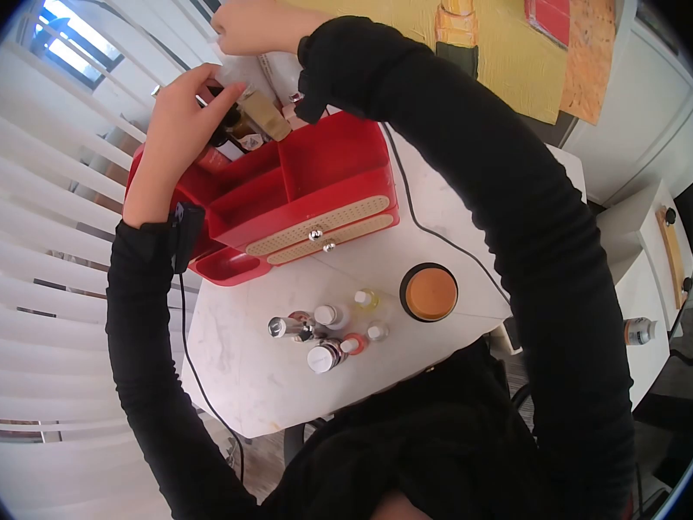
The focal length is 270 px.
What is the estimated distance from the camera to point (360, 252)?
0.42 metres

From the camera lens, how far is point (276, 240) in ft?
1.09

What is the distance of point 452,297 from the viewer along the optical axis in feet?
0.94

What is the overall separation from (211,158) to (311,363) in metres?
0.29

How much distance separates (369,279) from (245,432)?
0.37m

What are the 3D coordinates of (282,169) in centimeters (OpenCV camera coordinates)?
(-7.0, -10.2, 27.9)

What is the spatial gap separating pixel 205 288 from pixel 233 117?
0.35 meters

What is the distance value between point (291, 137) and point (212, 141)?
0.322 ft

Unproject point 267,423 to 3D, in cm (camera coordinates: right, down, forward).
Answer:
(-14.0, 29.2, 39.4)

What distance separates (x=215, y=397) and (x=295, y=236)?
375 millimetres

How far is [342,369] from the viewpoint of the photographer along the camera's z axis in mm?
387

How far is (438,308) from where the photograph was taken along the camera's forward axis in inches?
11.03

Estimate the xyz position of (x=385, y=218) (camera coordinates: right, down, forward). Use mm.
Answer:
(55, -59, 367)

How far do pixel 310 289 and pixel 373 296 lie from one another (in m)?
0.12

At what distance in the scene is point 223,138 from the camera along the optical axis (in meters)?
0.28

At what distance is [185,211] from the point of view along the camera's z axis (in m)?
0.22

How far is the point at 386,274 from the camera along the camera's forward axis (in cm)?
40.3

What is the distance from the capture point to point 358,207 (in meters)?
0.31
